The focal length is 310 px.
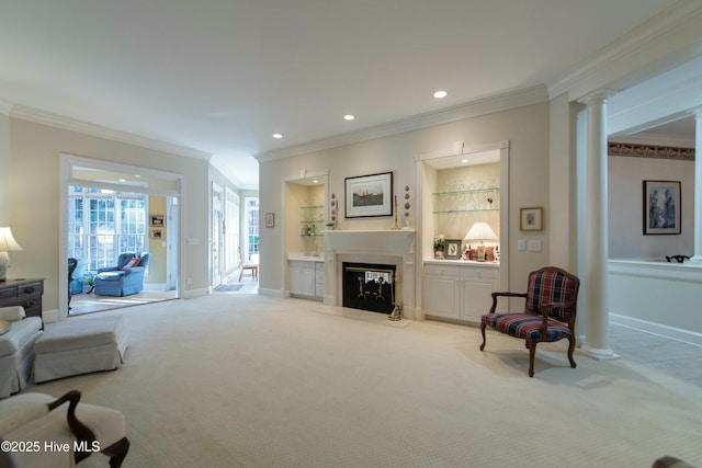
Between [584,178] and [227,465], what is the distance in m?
4.29

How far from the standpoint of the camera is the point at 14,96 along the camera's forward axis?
160 inches

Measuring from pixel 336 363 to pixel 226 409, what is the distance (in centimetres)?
114

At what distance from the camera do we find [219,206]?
8.52m

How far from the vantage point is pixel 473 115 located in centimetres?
426

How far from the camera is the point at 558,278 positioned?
3322mm

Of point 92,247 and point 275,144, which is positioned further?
point 92,247

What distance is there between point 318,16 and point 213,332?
3844 mm

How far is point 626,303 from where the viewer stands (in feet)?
14.8

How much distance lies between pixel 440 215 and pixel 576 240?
74.0 inches

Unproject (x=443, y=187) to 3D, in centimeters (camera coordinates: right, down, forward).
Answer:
(149, -74, 499)

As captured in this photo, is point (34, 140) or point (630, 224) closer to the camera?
point (34, 140)

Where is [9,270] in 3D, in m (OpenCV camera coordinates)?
(-4.80, 0.51, 4.34)

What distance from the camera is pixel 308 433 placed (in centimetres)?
201

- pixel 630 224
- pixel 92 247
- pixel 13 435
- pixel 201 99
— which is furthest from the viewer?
pixel 92 247

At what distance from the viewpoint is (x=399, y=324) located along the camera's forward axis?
4461 millimetres

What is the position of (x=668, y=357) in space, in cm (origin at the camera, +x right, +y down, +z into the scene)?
(336, 131, 327)

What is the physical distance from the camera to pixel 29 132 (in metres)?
4.52

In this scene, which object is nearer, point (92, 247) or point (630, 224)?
point (630, 224)

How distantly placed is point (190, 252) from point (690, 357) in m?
7.72

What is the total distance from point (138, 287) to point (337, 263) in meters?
4.89

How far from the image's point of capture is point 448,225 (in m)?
4.91

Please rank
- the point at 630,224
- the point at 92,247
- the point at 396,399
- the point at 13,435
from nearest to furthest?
1. the point at 13,435
2. the point at 396,399
3. the point at 630,224
4. the point at 92,247
